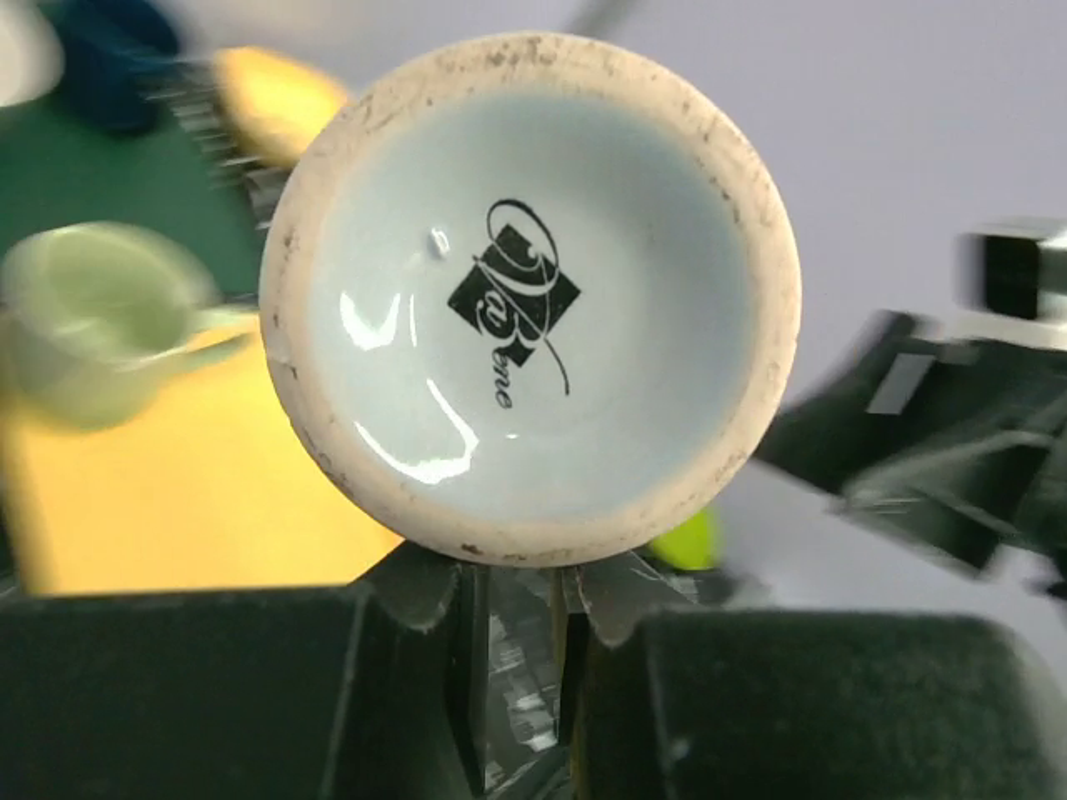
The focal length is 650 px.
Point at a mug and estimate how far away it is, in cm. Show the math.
Pixel: (530, 275)
Endpoints: (260, 300), (799, 300)
Size in the image = 799 - 260 = 539 px
Real size: about 6.5 cm
Distance = focal length * real size / size in the image = 650 * 6.5 / 539 = 7.8 cm
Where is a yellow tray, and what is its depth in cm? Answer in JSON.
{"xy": [197, 495], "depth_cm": 40.3}
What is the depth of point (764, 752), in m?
0.03
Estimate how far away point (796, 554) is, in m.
0.81
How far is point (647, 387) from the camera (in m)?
0.09
